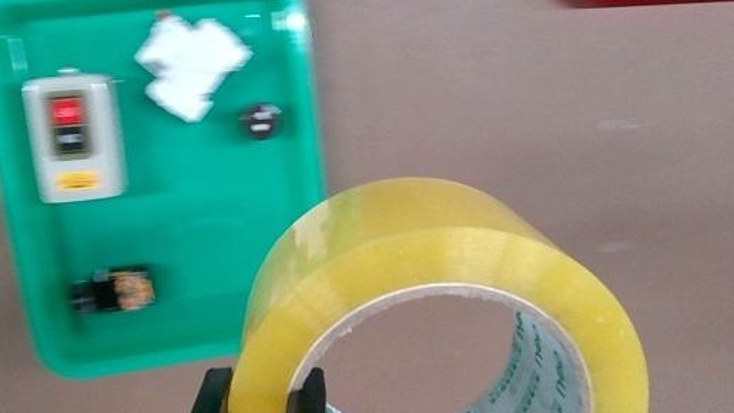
To drag the green tray seen at 211,195 toward the centre of the photo, which way should it be pulled, left or right? right
Held at the same distance in front of a wrist camera, which would block more of the view, the green tray seen at 211,195 or the white circuit breaker? the green tray
Between saying the white circuit breaker is on the photo's right and saying it is on the photo's left, which is accurate, the first or the second? the second
If the white circuit breaker were slid sideways to the farther side edge of the photo, which edge would it reach, left or right? right
Shooting from very close at one fixed distance, which of the white circuit breaker or the green tray seen at 211,195 would need more photos stitched together to cover all of it? the green tray
